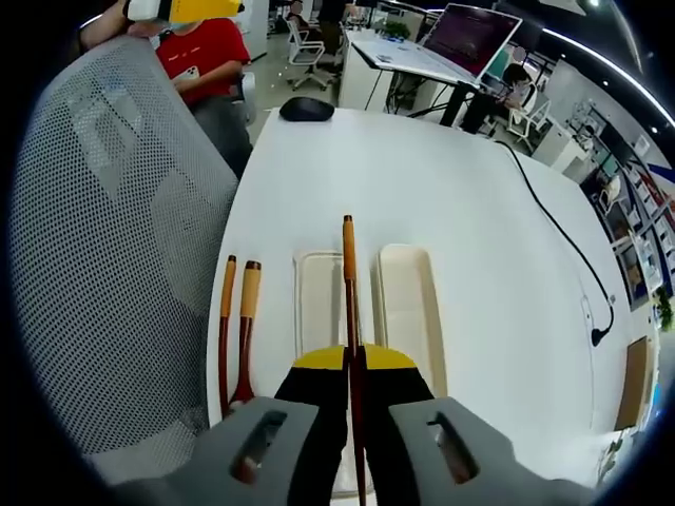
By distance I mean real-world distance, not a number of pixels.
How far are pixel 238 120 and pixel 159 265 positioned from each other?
0.808 m

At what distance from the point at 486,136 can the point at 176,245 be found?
2823 millimetres

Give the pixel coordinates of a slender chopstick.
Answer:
(348, 285)

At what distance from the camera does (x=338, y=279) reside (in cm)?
20.8

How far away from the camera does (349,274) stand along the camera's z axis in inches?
5.72

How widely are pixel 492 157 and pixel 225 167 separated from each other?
0.522 m

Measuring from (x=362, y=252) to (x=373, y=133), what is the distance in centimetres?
24.5

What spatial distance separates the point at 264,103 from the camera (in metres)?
1.908

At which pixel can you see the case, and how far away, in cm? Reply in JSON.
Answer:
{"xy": [411, 306], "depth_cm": 20.1}

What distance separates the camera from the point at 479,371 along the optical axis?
0.573 ft

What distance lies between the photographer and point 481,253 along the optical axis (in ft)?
0.828

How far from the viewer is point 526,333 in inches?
7.89

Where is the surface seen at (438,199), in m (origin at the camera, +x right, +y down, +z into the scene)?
(0.125, -0.066, 0.289)

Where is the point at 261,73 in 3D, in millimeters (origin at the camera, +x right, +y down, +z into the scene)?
(-1396, -2777, 2546)

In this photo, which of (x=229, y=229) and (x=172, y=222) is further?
(x=229, y=229)

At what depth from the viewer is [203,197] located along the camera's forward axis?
0.201m

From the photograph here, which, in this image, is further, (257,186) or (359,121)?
(359,121)

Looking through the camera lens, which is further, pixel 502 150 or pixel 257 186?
pixel 502 150

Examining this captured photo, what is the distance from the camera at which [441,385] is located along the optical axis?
15.2 cm
